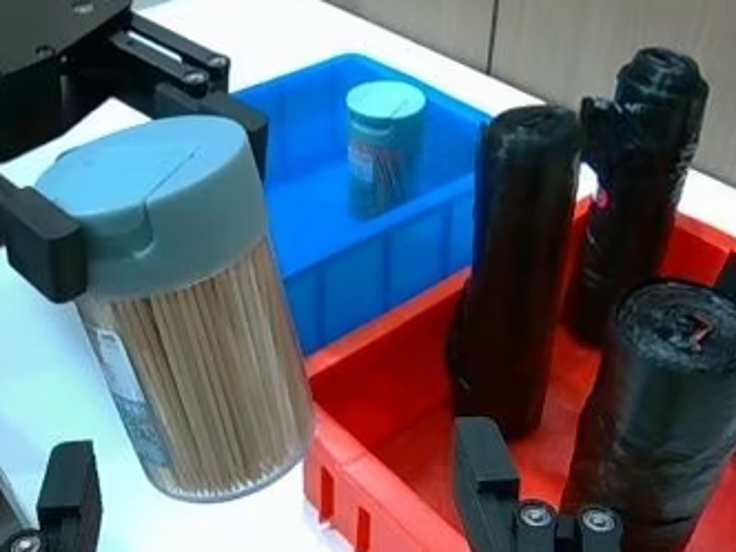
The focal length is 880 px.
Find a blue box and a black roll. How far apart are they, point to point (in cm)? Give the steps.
Blue box: at (351, 269), depth ≈ 45.7 cm
Black roll: at (528, 160), depth ≈ 33.9 cm
Difference in the image plane ≈ 7.8 cm
Depth difference = 45.7 - 33.9 = 11.8 cm
Distance = √(difference in the image plane² + depth difference²) = √(7.8² + 11.8²) = 14.1 cm
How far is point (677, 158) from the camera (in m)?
0.399
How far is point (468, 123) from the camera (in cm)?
54.1
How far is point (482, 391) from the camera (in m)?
0.404
